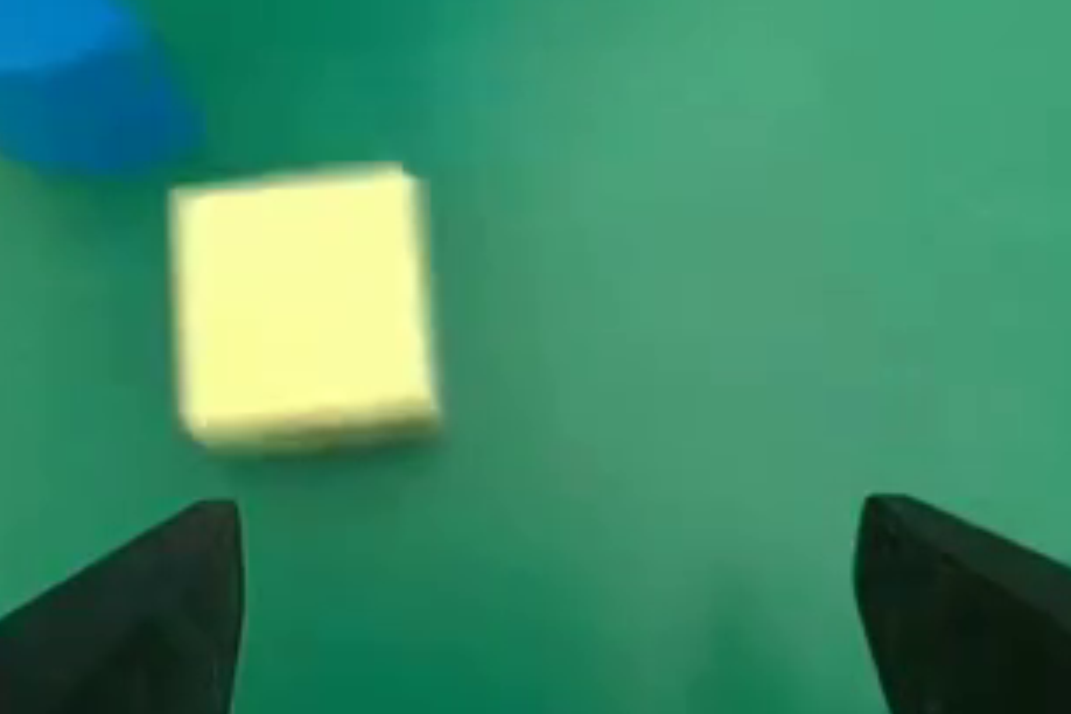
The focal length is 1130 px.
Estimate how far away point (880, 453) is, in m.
0.148
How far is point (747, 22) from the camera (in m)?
0.164
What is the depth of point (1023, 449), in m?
0.147
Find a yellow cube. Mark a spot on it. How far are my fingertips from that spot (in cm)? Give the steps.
Where the fingertips would meet: at (543, 539), depth ~ 10.9 cm
Yellow cube: at (302, 285), depth ~ 14.4 cm
Ahead = object depth - fingertip depth = 14.4 - 10.9 = 3.5 cm
Right of the fingertips ~ -2.7 cm
Down from the fingertips ~ -2.6 cm
Total distance = sqrt(ahead**2 + right**2 + down**2) = sqrt(3.5**2 + (-2.7)**2 + (-2.6)**2) = 5.1 cm
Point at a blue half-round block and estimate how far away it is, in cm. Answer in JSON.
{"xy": [29, 40], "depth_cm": 13.7}
